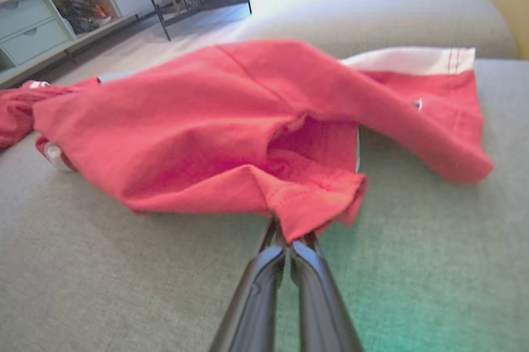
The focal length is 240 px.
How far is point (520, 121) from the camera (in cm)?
16.3
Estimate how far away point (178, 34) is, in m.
1.915
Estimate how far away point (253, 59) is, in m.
0.125
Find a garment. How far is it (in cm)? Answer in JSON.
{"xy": [216, 134], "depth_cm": 11.8}
